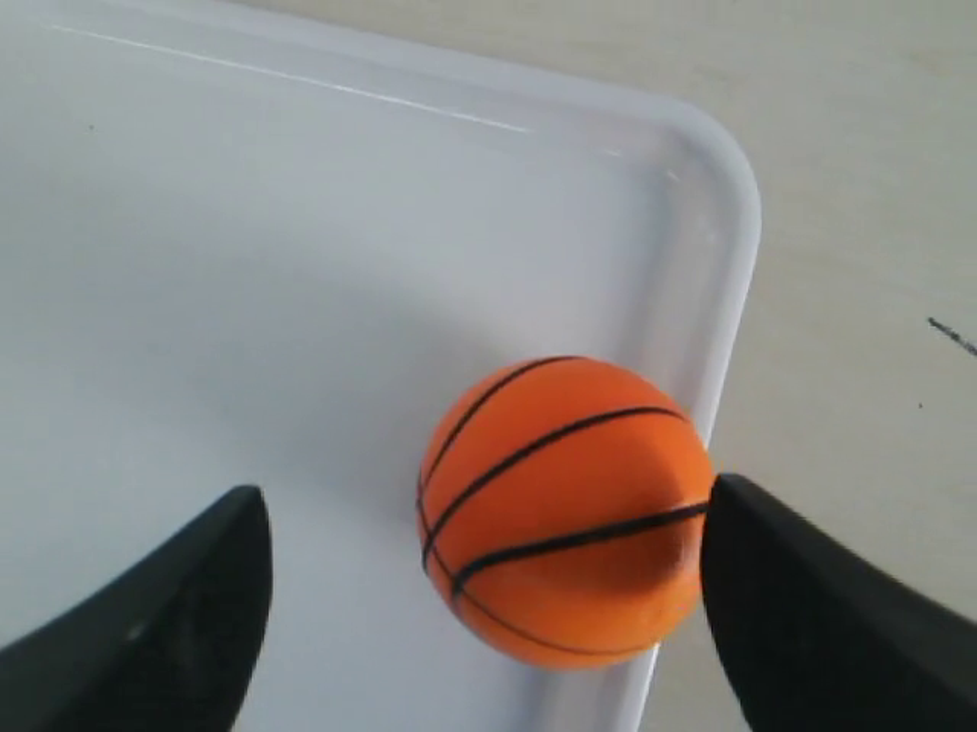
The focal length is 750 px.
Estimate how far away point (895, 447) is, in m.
0.172
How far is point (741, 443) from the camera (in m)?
0.176
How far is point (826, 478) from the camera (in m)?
0.173
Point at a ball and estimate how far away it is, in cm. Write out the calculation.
Location: (567, 511)
Endpoints: (543, 666), (580, 358)
Size in pixels = √((580 − 543)² + (666 − 358)²) = 310 px
True size ≈ 5.5 cm
Depth = focal length × true size ÷ size in pixels = 750 × 5.5 ÷ 310 = 13.3 cm
